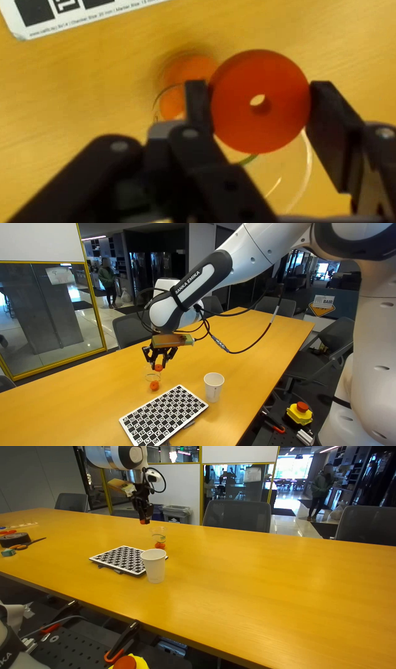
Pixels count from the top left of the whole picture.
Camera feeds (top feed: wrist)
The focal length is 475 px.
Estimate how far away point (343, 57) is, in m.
0.362
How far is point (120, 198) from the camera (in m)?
0.113
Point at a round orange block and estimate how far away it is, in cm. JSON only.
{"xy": [260, 124], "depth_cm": 16.0}
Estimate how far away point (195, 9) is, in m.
0.327
